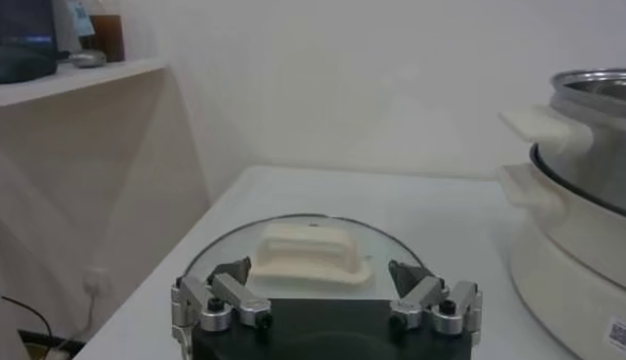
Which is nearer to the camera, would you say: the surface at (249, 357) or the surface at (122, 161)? The surface at (249, 357).
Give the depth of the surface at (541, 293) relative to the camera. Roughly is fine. 341 mm.
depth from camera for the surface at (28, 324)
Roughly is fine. 1131 mm.
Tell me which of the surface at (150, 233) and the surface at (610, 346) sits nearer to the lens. The surface at (610, 346).
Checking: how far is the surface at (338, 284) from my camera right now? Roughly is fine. 392 mm.
